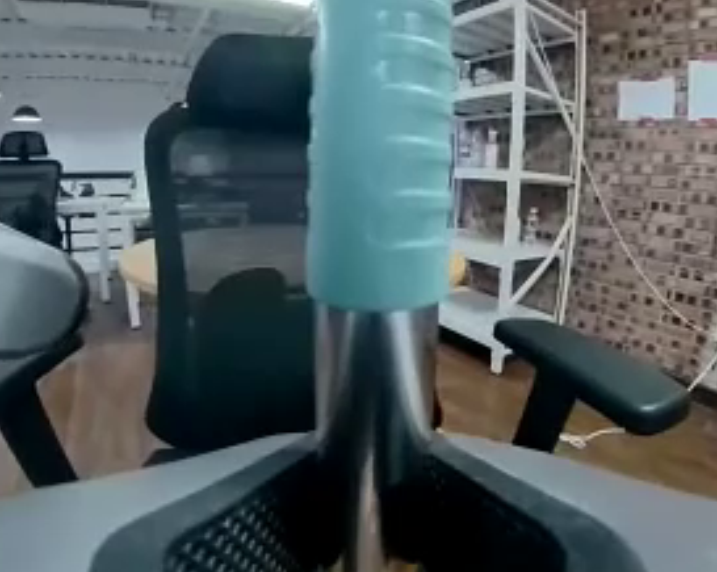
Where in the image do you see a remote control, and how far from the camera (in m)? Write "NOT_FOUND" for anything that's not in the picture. NOT_FOUND
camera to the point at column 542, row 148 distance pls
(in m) 2.22 m from the camera.
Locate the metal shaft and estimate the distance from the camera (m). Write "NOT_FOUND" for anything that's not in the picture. column 358, row 549, 0.09 m
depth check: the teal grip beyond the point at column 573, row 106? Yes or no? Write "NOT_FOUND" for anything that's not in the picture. no
